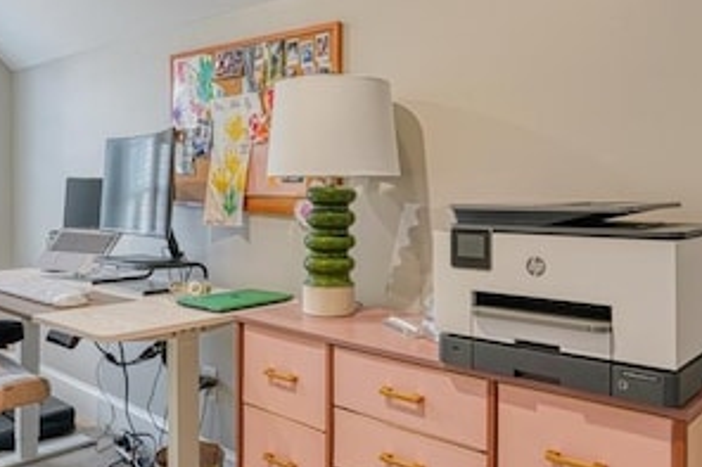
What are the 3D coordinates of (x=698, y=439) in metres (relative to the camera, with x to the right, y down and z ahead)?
(0.67, 0.40, 1.42)

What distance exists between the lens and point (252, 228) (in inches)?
108

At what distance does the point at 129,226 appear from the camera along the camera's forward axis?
2.81m

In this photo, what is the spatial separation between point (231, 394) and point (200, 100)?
122 centimetres

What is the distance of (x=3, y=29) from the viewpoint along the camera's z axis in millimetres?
3709

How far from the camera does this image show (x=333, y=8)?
93.0 inches

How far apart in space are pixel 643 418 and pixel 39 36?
3480mm

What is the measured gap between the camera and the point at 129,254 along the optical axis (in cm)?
328

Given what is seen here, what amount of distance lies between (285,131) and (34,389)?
124cm

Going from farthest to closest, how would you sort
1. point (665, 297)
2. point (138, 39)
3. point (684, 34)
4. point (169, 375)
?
point (138, 39) → point (169, 375) → point (684, 34) → point (665, 297)

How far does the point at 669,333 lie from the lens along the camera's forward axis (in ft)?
4.27

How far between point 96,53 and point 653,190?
2.80 metres

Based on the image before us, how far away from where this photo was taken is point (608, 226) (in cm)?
142

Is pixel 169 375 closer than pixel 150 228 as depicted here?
Yes

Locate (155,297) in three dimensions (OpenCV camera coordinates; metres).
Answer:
(-0.72, 0.23, 2.46)

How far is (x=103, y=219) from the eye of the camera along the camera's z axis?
9.74 feet

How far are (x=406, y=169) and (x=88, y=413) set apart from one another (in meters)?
2.26

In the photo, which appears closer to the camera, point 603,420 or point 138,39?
point 603,420

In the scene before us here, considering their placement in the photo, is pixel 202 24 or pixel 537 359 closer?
pixel 537 359

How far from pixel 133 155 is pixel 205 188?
330mm

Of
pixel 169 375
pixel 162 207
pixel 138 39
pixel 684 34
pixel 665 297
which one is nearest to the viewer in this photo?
pixel 665 297

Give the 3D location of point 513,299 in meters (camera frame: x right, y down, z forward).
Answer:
(0.34, 0.14, 1.50)

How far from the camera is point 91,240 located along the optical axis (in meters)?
2.96
